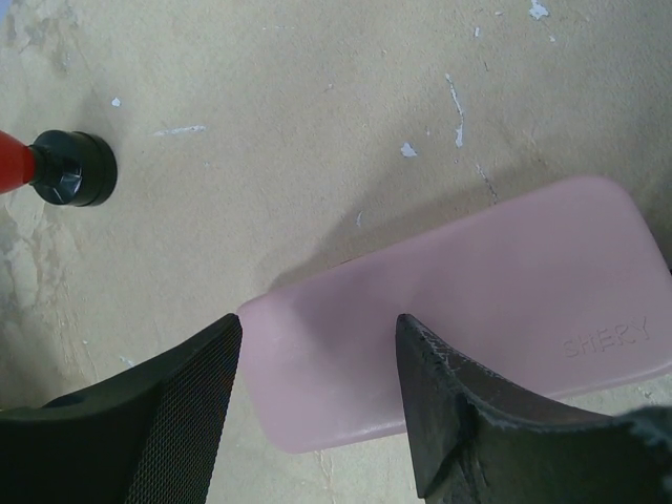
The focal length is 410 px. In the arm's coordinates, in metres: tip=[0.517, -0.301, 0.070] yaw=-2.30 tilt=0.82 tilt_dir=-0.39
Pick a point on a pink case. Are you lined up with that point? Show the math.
Pink case: at (547, 286)
Where the gripper would land if it went straight down: (332, 315)
Error right in the picture ≈ 0.077 m
Error up in the picture ≈ 0.016 m
Picture right, in the arm's axes = (cos(yaw), sin(yaw)) = (cos(-2.30), sin(-2.30)) = (-0.666, -0.746)
Picture up, in the arm's axes = (-sin(yaw), cos(yaw)) = (0.746, -0.666)
Move = error right · picture right + error up · picture up = 0.077 · (-0.666, -0.746) + 0.016 · (0.746, -0.666) = (-0.039, -0.068) m
Goal = tip + move = (0.517, -0.301) + (-0.039, -0.068) = (0.478, -0.369) m
Distance to move = √((-0.039)² + (-0.068)²) = 0.078 m
Lined up (within 0.02 m)? 0.078 ≥ 0.02, so no
